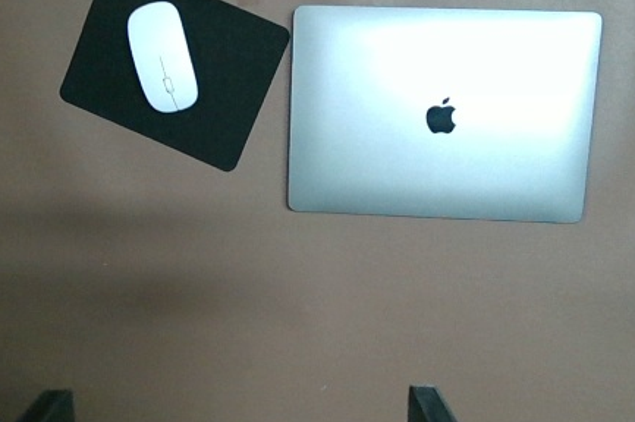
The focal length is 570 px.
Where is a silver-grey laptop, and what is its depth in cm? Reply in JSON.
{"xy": [433, 113], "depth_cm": 57.5}
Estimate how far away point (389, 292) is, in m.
0.61
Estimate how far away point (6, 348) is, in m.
0.65
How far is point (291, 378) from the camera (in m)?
0.63
